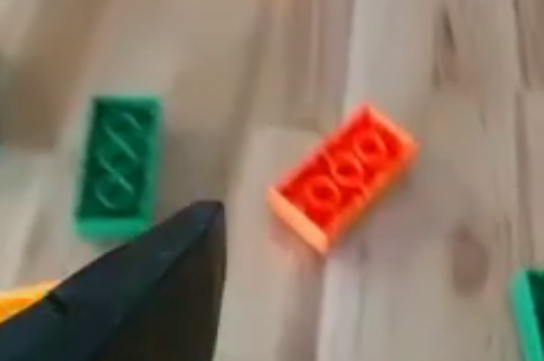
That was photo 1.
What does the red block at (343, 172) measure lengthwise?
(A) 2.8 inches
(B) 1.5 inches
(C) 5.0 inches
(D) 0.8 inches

A

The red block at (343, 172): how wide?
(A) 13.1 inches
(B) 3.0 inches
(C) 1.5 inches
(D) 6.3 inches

C

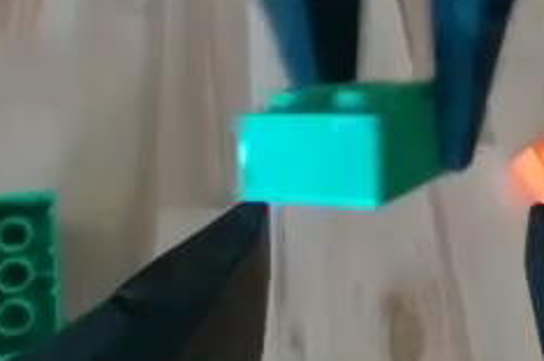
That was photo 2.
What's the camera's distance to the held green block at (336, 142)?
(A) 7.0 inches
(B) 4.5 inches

A

